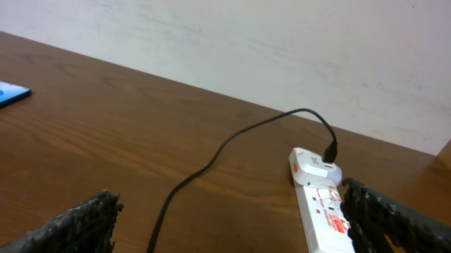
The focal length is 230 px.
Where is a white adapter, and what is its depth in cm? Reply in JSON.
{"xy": [317, 175], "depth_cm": 32.8}
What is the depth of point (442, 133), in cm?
58.2
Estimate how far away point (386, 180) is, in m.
0.428
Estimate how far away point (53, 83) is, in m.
0.446
